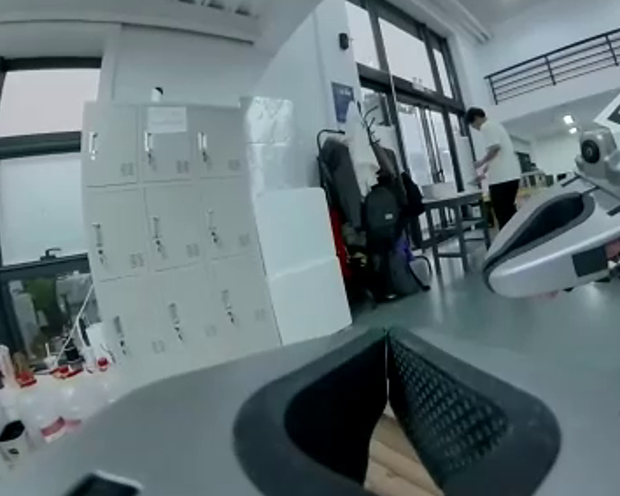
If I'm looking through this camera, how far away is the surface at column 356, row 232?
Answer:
The surface at column 356, row 232 sits about 2.199 m away.
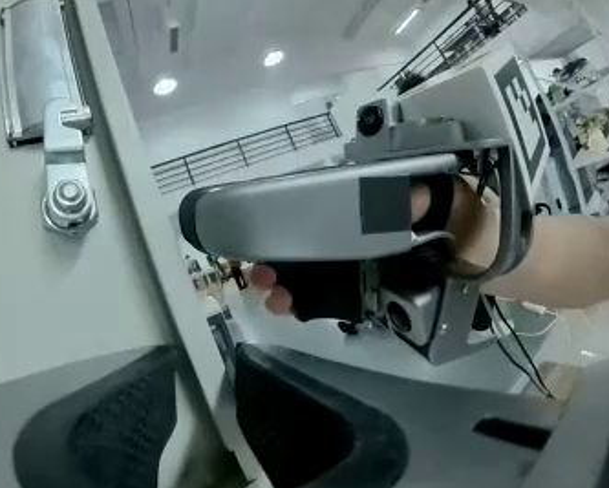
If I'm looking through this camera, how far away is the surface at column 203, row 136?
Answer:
The surface at column 203, row 136 sits about 6.101 m away.
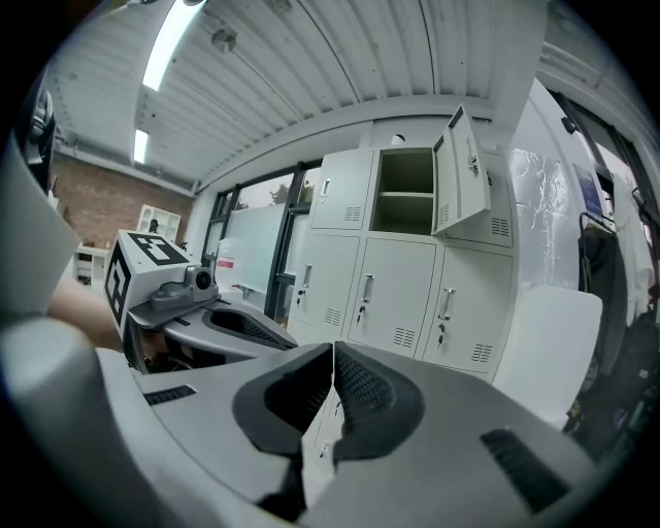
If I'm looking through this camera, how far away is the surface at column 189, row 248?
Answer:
The surface at column 189, row 248 sits about 3.129 m away.
